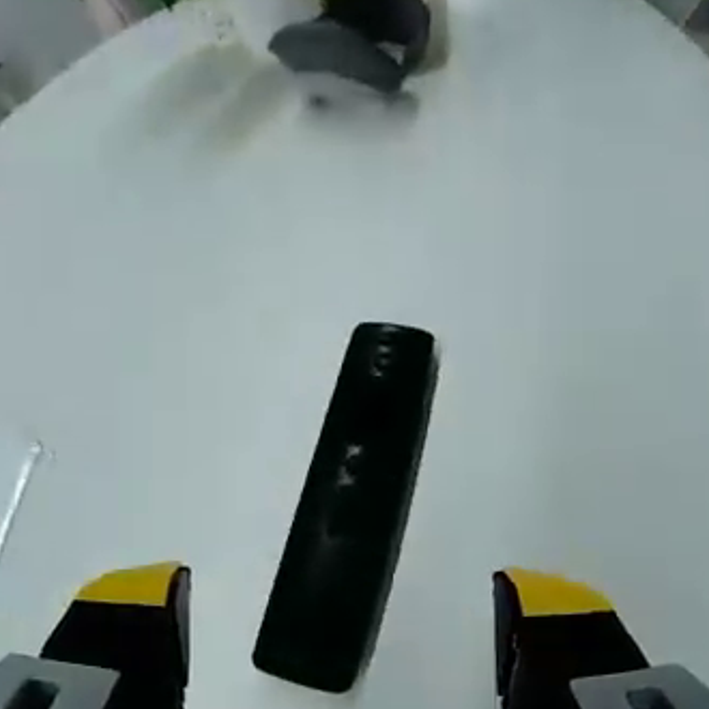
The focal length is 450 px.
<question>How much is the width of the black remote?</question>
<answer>Approx. 3.9 cm.</answer>
